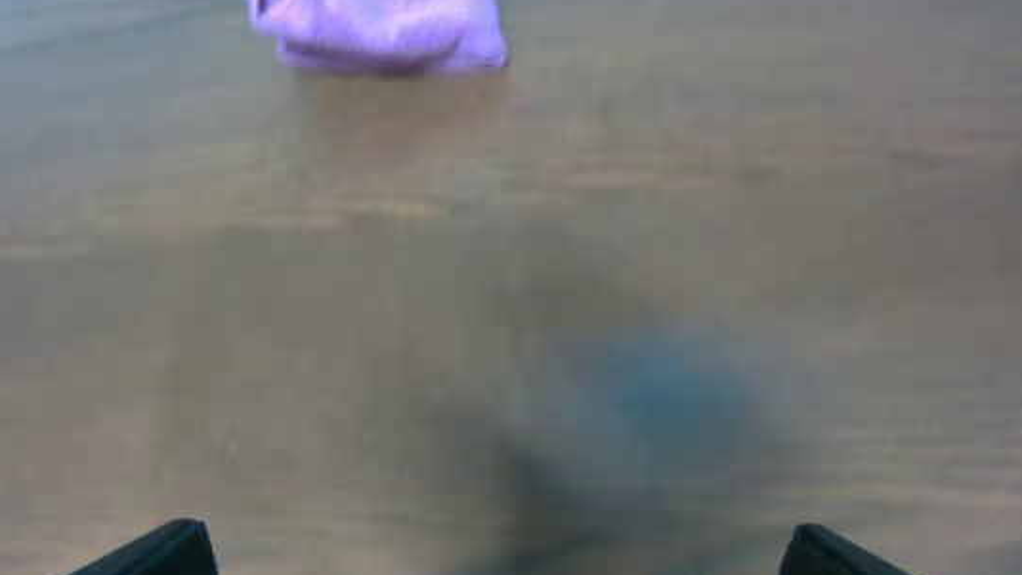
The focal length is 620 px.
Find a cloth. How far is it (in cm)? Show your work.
Position in the image: (342, 29)
Edge pixels: (258, 31), (501, 31)
Apparent size = 501 - 258 = 243 px
Actual size: about 15.0 cm
Depth = focal length * actual size / apparent size = 620 * 15.0 / 243 = 38.3 cm
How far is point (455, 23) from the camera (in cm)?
38.7
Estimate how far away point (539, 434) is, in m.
0.28
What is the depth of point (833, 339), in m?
0.28
